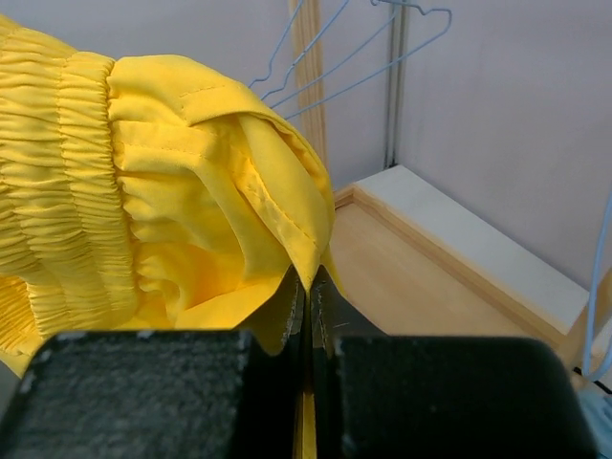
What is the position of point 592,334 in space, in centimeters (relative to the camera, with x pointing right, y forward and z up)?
(29.4, 38.3, -10.6)

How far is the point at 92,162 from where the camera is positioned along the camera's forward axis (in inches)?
5.81

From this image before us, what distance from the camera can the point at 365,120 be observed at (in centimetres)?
95.7

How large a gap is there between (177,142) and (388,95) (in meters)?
0.888

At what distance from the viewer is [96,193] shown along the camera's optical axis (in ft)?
0.492

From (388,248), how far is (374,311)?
0.538 feet

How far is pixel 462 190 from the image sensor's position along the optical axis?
86.2 cm

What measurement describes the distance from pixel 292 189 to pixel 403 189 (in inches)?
33.14

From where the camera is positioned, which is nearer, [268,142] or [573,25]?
[268,142]

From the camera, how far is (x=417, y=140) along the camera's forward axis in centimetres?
94.0

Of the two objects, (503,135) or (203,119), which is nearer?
(203,119)

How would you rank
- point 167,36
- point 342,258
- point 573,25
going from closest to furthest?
point 573,25
point 167,36
point 342,258

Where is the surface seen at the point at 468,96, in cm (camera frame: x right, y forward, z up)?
(31.9, 74.4, 27.3)

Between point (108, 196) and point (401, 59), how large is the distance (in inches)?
34.23

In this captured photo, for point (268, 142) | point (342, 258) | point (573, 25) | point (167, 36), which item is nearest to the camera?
point (268, 142)

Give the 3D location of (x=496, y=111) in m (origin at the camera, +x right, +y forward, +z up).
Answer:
(0.354, 0.699, 0.228)

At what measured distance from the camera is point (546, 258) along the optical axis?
0.723 meters

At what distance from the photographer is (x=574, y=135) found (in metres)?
0.589

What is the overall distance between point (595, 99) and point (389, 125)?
50.5cm

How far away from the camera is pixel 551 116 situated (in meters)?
0.609

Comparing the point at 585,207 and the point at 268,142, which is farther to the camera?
the point at 585,207

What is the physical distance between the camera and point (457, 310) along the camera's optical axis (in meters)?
0.647

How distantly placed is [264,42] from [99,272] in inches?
26.70
